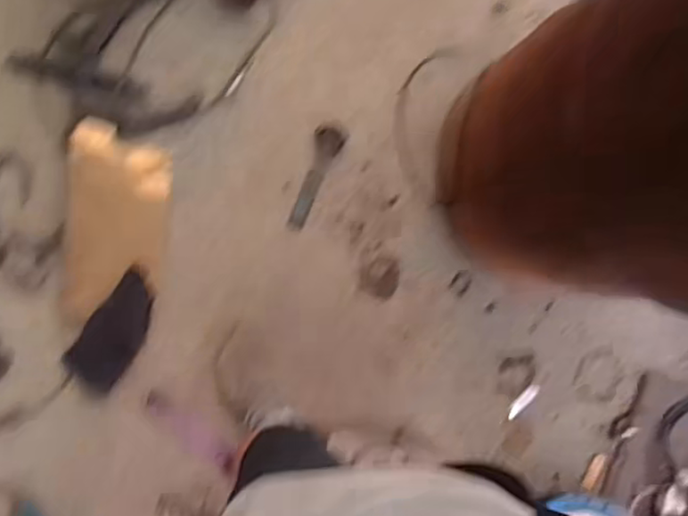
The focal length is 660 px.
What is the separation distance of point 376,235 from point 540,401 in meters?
0.592

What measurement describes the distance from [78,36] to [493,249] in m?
0.962

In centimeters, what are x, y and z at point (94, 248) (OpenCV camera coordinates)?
(-52.1, -2.1, 134.8)

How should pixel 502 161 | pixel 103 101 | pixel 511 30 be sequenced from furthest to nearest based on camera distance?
pixel 511 30, pixel 103 101, pixel 502 161

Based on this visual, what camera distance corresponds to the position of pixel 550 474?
163.0cm

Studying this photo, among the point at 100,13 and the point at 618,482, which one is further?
the point at 618,482

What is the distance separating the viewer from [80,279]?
1354 mm

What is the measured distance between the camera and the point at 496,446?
5.176 feet

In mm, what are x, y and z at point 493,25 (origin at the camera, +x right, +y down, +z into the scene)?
(341, -536, 1518)

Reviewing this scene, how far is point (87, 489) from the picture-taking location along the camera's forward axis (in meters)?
1.383

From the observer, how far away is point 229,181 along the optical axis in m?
1.424

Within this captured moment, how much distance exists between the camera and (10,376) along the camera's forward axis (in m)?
1.362

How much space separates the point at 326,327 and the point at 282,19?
687mm

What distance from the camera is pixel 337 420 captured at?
148.1 centimetres

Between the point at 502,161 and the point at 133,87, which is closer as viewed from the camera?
the point at 502,161

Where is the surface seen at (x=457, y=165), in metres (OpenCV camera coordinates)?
(0.239, -0.197, 1.401)

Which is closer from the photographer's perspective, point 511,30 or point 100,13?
point 100,13

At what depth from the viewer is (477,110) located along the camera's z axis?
4.300 ft

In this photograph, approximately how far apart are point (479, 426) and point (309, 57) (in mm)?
938

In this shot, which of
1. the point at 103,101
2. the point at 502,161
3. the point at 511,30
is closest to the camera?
the point at 502,161

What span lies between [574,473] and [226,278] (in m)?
0.959

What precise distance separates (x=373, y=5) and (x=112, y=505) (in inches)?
48.62

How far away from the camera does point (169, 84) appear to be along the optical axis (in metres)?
1.378
